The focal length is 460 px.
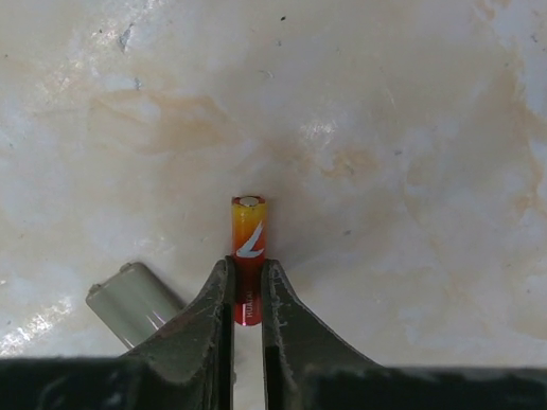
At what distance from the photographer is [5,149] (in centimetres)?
12.8

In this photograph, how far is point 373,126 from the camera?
0.134m

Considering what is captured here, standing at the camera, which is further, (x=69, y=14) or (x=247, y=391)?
(x=247, y=391)

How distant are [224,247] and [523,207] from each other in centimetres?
9.8

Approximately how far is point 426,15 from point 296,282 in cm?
9.0

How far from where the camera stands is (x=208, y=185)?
0.138 meters

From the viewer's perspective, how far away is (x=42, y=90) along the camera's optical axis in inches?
4.81

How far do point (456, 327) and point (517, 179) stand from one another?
6.0 cm

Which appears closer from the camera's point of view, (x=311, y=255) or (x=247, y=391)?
(x=311, y=255)

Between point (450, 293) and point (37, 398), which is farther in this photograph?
point (450, 293)

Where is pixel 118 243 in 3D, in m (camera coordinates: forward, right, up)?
(0.143, -0.049, -0.012)

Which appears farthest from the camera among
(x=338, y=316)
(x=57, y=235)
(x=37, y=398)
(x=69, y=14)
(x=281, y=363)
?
(x=338, y=316)

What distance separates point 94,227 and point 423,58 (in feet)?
0.356

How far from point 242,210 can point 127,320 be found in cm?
5.7

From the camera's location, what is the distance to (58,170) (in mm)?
132

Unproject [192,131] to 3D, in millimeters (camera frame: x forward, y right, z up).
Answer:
(131, -23, 21)

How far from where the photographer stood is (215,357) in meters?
0.075

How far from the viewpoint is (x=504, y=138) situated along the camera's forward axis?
14.0 centimetres

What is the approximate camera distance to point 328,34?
4.82 inches

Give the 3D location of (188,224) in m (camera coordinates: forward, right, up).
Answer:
(0.143, -0.027, -0.006)

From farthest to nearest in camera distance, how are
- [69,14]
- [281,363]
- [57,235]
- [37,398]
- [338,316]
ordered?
[338,316], [57,235], [69,14], [281,363], [37,398]

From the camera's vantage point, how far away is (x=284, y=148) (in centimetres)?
13.5
